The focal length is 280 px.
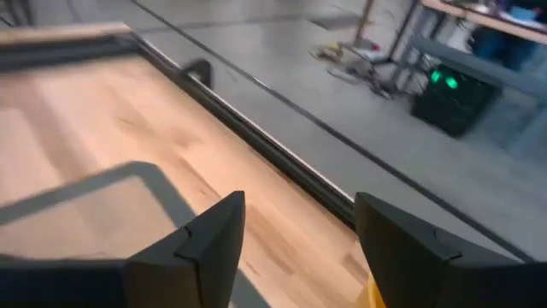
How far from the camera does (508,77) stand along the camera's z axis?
223.0 centimetres

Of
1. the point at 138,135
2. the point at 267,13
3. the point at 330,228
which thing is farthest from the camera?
the point at 267,13

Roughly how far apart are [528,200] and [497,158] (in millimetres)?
487

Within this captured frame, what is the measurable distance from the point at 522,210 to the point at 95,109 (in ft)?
8.39

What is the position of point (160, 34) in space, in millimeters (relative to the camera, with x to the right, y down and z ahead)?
(-1348, -1429, 3275)

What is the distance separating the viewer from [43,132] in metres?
0.37

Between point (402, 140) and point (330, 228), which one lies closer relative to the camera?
point (330, 228)

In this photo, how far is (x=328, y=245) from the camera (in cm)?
31.6

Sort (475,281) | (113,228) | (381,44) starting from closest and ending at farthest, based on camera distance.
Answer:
(475,281) → (113,228) → (381,44)

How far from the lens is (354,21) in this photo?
196.21 inches

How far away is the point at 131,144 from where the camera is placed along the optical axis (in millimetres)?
385

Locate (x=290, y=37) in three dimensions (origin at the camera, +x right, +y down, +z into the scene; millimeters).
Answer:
(218, -1676, 3938)

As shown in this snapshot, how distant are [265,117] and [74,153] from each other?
1.99 m

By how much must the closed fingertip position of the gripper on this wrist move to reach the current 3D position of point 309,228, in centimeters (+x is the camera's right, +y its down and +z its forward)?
(3.1, 6.6, 22.0)

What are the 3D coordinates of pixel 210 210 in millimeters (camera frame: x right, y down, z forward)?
(-20, 17, 86)

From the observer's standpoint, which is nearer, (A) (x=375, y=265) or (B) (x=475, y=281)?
(B) (x=475, y=281)

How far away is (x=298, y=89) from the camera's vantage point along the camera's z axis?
109.66 inches

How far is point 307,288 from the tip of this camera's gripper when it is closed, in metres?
0.20

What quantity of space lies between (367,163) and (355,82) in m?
1.41

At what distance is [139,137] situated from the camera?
397 millimetres

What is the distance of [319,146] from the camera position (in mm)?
2128

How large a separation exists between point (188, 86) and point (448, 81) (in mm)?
2605

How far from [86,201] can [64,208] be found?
0.067 feet

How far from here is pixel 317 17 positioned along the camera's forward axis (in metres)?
4.93

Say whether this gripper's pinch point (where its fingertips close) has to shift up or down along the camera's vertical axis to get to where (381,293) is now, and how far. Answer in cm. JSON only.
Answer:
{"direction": "down", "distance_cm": 2.4}

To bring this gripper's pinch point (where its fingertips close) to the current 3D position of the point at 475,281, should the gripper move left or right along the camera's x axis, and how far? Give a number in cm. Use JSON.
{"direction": "right", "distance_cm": 2.6}

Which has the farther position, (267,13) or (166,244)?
(267,13)
